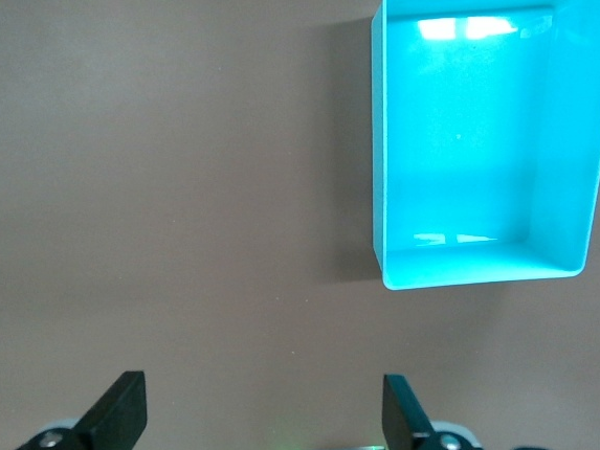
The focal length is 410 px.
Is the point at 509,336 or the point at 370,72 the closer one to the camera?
the point at 370,72

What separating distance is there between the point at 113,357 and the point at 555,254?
0.637 m

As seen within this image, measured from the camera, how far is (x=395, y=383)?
136 millimetres

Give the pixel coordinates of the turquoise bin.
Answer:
(378,140)

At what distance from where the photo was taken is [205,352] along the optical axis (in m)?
0.608

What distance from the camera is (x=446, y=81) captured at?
508mm

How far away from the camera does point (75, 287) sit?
1.870 feet

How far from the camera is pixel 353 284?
58.4 centimetres

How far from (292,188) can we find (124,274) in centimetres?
26.8

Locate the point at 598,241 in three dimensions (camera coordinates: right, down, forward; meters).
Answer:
(0.426, 0.023, 0.578)

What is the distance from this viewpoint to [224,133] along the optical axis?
517 millimetres

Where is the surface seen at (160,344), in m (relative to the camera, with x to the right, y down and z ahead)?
(-0.210, 0.181, 0.602)

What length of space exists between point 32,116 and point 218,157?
23.5 centimetres

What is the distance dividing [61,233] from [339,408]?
49.5cm

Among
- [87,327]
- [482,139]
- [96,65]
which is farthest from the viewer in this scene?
[87,327]

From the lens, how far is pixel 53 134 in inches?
20.05

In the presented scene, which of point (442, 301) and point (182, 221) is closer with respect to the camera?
point (182, 221)

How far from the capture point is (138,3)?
47.2 centimetres
